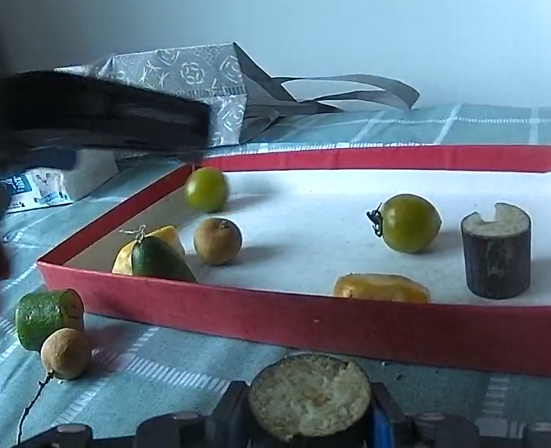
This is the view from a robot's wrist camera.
Between the brown longan located at <217, 241> and the red-rimmed white tray located at <297, 322>, which is further from where the shot was taken?

the brown longan

Between the small green fruit located at <207, 189> and pixel <365, 430>, which is further from where the shot was taken?

the small green fruit located at <207, 189>

Between pixel <515, 176> and the green cucumber chunk located at <47, 319>, which is further from where the shot was taken?

pixel <515, 176>

Between the green tomato located at <409, 221> and pixel <365, 105>, which is further from where the shot was taken?

pixel <365, 105>

Between pixel <290, 441> and pixel <209, 78>, which is further from where the shot was taken?

pixel <209, 78>

Between pixel <302, 61> and pixel <107, 421>, which is further from where the shot was taken?

pixel <302, 61>

